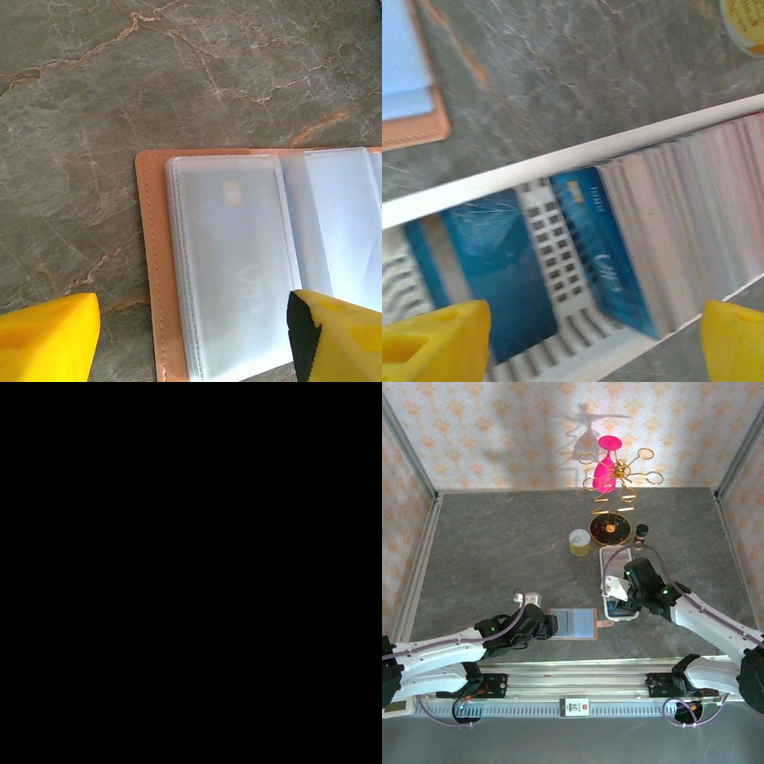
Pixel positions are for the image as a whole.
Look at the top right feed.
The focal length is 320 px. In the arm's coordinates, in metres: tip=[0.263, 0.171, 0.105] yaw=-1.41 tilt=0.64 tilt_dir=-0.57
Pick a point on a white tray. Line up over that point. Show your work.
White tray: pixel (601, 150)
Spot straight below the gripper: (524, 262)
Gap right in the image: about 0.027 m
Gap up in the image: about 0.055 m
Image right, in the arm's axes = (cos(yaw), sin(yaw)) = (cos(-1.41), sin(-1.41)) = (0.160, -0.987)
Image up, in the arm's axes = (-sin(yaw), cos(yaw)) = (0.987, 0.160)
Move = gap right * image right + gap up * image up = 0.027 * (0.160, -0.987) + 0.055 * (0.987, 0.160) = (0.059, -0.018) m
Goal = tip + move = (0.263, 0.171) + (0.059, -0.018) = (0.322, 0.153) m
Distance to move = sqrt(0.059^2 + (-0.018)^2) = 0.062 m
Lined up already (within 0.02 m)? 0.062 >= 0.02, so no
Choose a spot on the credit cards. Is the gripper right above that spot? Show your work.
Credit cards: pixel (716, 214)
Spot straight below the gripper: (524, 262)
Gap right in the image: about 0.083 m
Gap up in the image: about 0.025 m
Image right, in the arm's axes = (cos(yaw), sin(yaw)) = (cos(-1.41), sin(-1.41)) = (0.160, -0.987)
Image up, in the arm's axes = (-sin(yaw), cos(yaw)) = (0.987, 0.160)
Move = gap right * image right + gap up * image up = 0.083 * (0.160, -0.987) + 0.025 * (0.987, 0.160) = (0.038, -0.078) m
Goal = tip + move = (0.263, 0.171) + (0.038, -0.078) = (0.301, 0.093) m
Distance to move = sqrt(0.038^2 + (-0.078)^2) = 0.087 m
Lined up (within 0.02 m)? 0.087 >= 0.02, so no
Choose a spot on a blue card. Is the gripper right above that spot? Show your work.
Blue card: pixel (594, 240)
Spot straight below the gripper: (524, 262)
Gap right in the image: about 0.028 m
Gap up in the image: about 0.013 m
Image right, in the arm's axes = (cos(yaw), sin(yaw)) = (cos(-1.41), sin(-1.41)) = (0.160, -0.987)
Image up, in the arm's axes = (-sin(yaw), cos(yaw)) = (0.987, 0.160)
Move = gap right * image right + gap up * image up = 0.028 * (0.160, -0.987) + 0.013 * (0.987, 0.160) = (0.017, -0.026) m
Goal = tip + move = (0.263, 0.171) + (0.017, -0.026) = (0.280, 0.145) m
Distance to move = sqrt(0.017^2 + (-0.026)^2) = 0.031 m
Lined up (within 0.02 m)? 0.031 >= 0.02, so no
